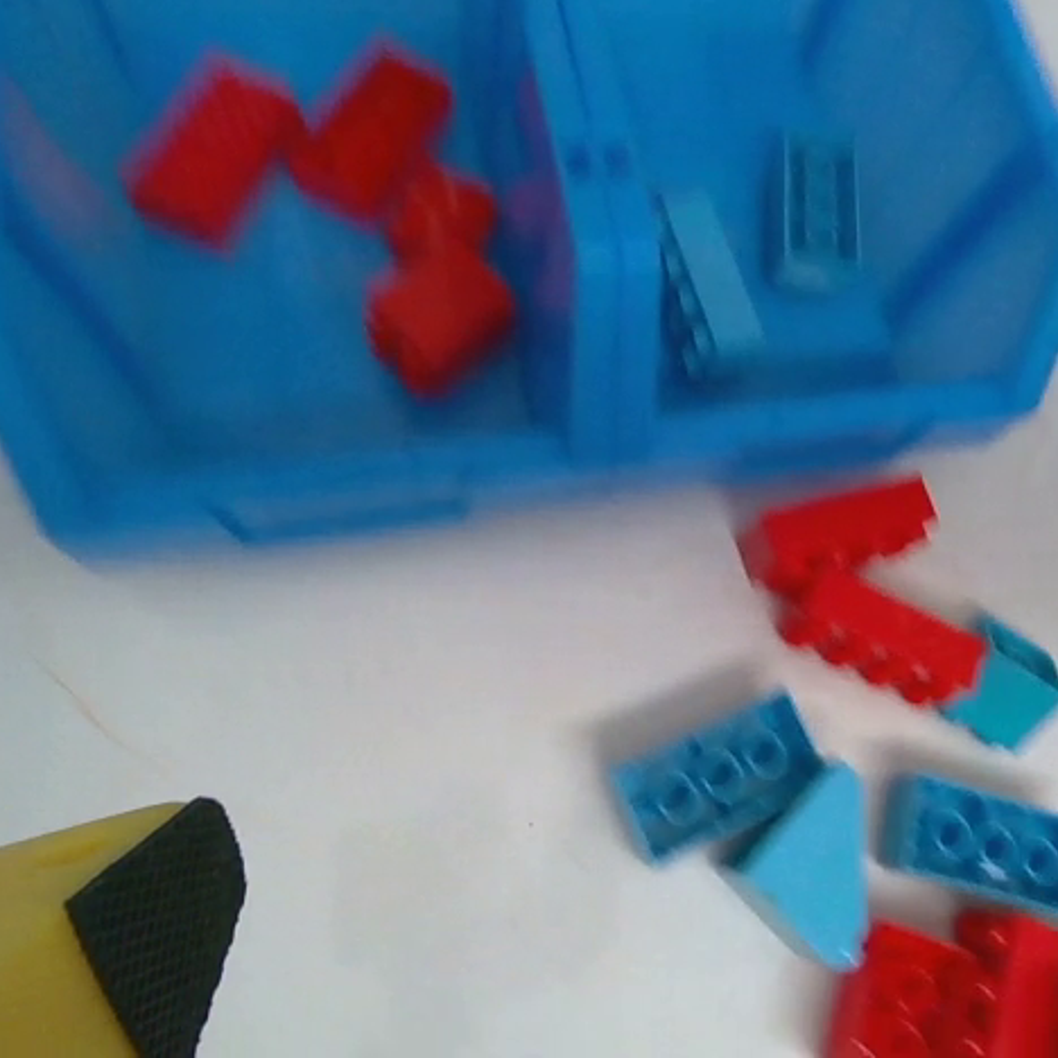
Q: Taking the small blue brick at pixel [995, 848] as reference, does the red square plastic brick at pixel [195, 177] lie to the right or left of it in the picture?
(a) right
(b) left
A: (b) left
Q: Say whether the small blue brick at pixel [995, 848] appears up or down from the red square plastic brick at pixel [195, 177] in the image.
(a) up
(b) down
A: (b) down
